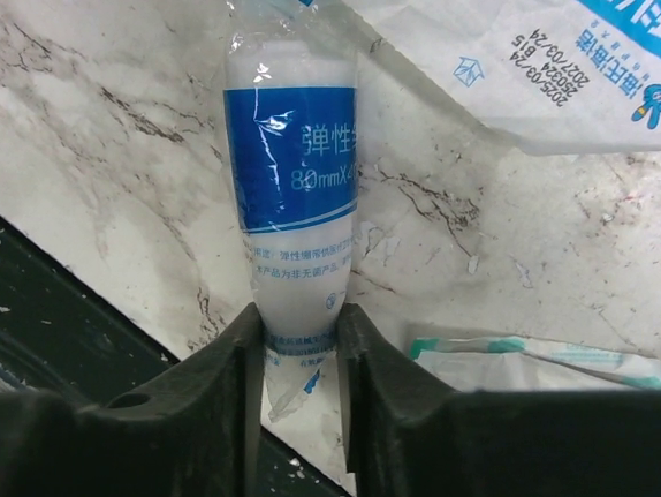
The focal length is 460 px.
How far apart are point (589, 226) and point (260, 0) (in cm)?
11.6

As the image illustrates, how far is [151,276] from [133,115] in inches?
2.22

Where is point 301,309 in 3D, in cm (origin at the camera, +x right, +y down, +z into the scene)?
(-0.8, 1.7, 12.5)

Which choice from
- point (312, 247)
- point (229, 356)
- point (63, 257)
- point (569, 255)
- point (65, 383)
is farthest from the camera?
point (65, 383)

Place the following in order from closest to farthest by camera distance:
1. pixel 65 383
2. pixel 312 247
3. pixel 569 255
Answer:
pixel 312 247
pixel 569 255
pixel 65 383

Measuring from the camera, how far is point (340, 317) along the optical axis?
0.131 m

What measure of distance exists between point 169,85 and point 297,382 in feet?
0.328

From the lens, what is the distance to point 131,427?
42 millimetres

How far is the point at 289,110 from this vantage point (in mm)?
106

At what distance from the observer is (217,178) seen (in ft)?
0.487

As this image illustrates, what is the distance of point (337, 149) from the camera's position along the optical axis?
11.5 cm

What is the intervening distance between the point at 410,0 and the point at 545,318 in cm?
10.6

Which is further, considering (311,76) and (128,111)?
(128,111)

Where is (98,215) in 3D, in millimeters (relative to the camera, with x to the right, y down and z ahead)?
(-83, -12, 160)

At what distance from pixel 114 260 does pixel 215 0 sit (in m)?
0.095

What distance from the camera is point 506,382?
151 mm

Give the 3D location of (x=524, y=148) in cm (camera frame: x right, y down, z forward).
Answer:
(4.8, -2.5, 11.2)

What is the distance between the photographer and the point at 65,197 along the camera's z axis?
0.159 m

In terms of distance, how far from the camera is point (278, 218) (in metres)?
0.115

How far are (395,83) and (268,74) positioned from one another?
42 millimetres

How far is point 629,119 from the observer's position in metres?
0.103

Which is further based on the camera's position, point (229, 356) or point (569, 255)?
point (569, 255)

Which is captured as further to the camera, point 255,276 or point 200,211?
point 200,211
